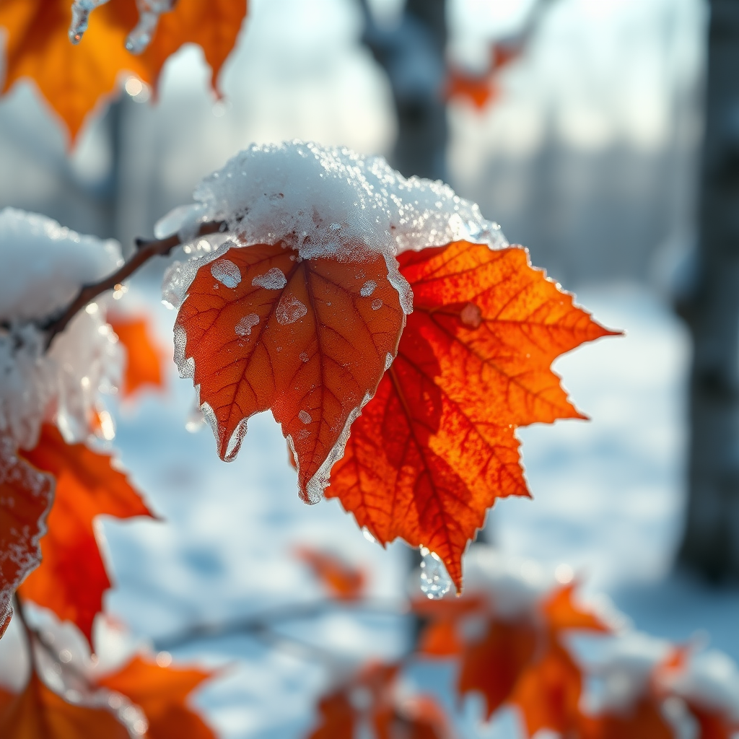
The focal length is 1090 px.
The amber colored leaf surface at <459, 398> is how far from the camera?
Roughly 25.7 cm.
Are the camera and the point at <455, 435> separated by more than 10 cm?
Yes.
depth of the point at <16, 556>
About 26.1 cm.
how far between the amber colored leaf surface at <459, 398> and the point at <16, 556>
Just about 11.2 cm.
